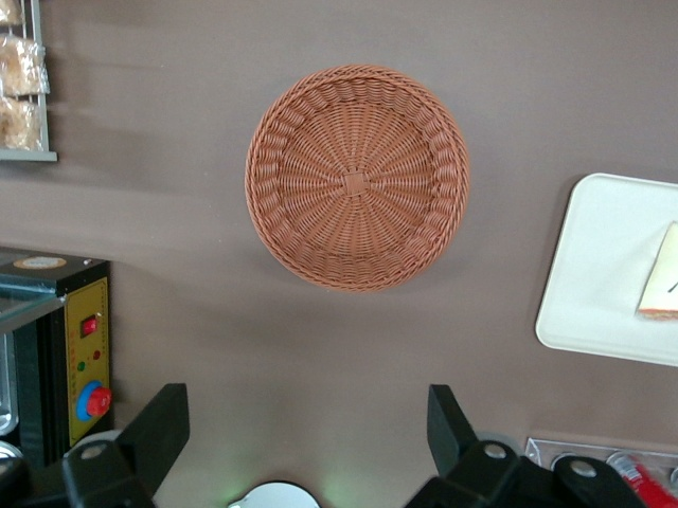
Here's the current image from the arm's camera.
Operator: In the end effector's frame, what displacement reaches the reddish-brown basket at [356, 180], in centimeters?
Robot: right 3.5, up 9.3, forward 43.7
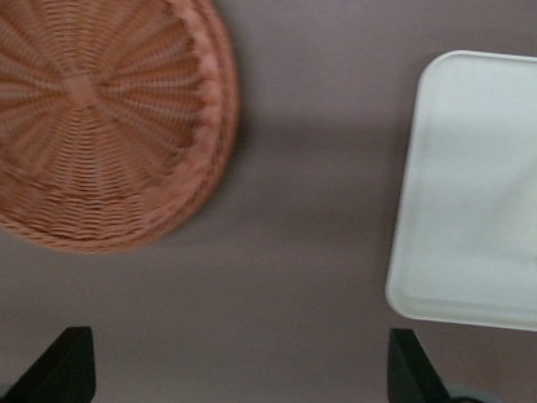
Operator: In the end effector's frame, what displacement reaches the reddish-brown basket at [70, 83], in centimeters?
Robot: left 18.2, up 8.6, forward 31.7
